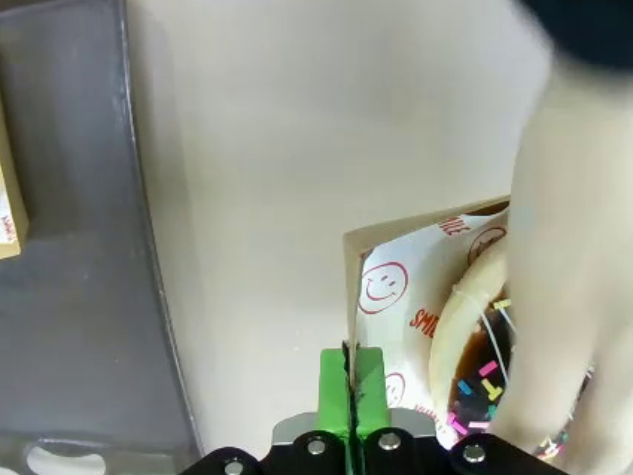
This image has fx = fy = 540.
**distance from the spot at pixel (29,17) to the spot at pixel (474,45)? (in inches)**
11.0

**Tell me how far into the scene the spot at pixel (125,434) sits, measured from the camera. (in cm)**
40.8

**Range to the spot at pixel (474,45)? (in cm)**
29.6

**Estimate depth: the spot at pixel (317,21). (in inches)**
11.6

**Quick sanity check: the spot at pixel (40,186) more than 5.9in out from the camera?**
yes

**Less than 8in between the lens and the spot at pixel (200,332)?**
no

